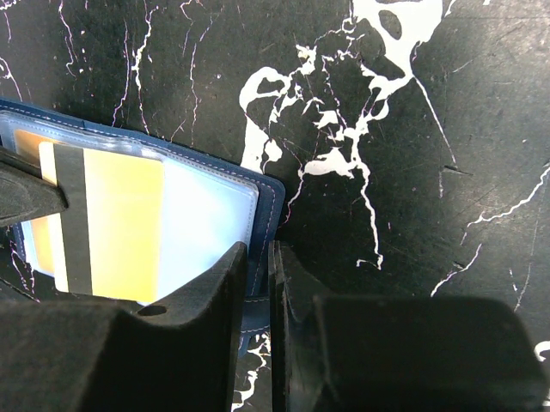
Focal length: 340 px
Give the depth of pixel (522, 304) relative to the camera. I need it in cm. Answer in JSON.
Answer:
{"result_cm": 12.2}
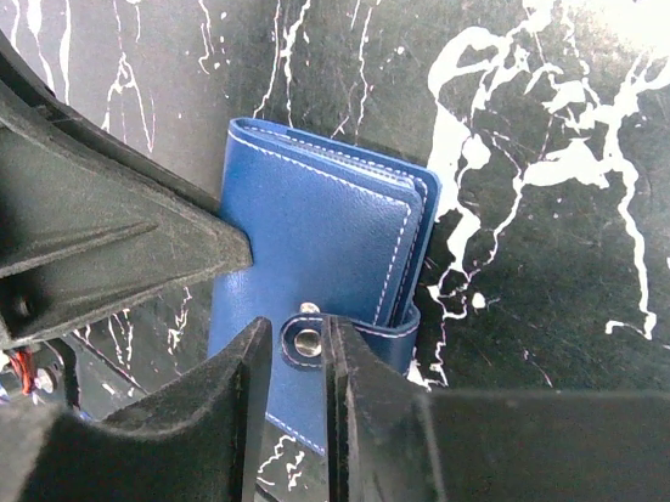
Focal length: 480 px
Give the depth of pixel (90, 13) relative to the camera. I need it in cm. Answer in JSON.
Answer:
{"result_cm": 20.7}
